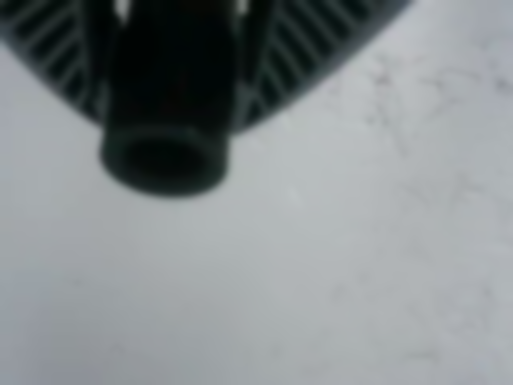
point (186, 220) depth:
24.8 cm
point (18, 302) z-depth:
24.1 cm
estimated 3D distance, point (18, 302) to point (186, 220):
12.4 cm
